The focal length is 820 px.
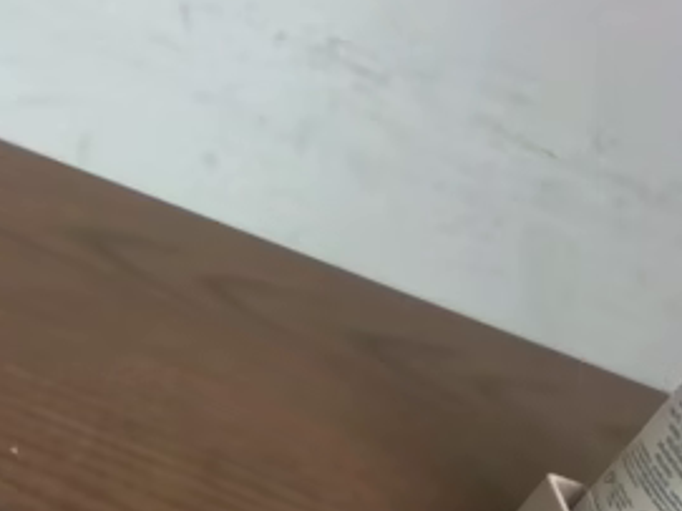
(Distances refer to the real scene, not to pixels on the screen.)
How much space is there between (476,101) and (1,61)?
1.100 ft

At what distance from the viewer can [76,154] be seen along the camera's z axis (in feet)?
1.938

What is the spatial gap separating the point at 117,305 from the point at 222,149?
0.596 ft

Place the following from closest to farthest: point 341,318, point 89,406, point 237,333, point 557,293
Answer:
point 89,406 → point 237,333 → point 341,318 → point 557,293

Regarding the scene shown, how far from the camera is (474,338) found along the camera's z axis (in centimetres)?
65.6

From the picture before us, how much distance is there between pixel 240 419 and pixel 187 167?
24.4 centimetres

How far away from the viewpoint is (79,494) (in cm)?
32.2

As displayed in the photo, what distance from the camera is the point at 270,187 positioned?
2.033 ft

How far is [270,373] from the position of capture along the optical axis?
0.475 m

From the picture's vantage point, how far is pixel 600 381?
2.297ft

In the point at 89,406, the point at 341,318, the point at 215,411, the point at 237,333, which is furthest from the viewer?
the point at 341,318

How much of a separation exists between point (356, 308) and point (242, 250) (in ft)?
0.303

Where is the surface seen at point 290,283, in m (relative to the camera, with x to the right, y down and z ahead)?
(-0.037, 0.020, 0.590)

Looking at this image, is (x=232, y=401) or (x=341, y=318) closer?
(x=232, y=401)

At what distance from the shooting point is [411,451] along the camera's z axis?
473 millimetres

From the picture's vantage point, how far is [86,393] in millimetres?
380

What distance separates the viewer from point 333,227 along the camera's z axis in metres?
0.640

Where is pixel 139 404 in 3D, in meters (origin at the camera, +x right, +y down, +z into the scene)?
(-0.100, 0.074, 0.394)

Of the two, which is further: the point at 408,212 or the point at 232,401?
the point at 408,212

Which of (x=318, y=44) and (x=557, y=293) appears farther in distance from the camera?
(x=557, y=293)

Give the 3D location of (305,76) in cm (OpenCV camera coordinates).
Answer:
(-2.7, -12.3, 58.9)

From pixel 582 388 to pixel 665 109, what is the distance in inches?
8.29

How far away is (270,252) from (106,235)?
0.454ft
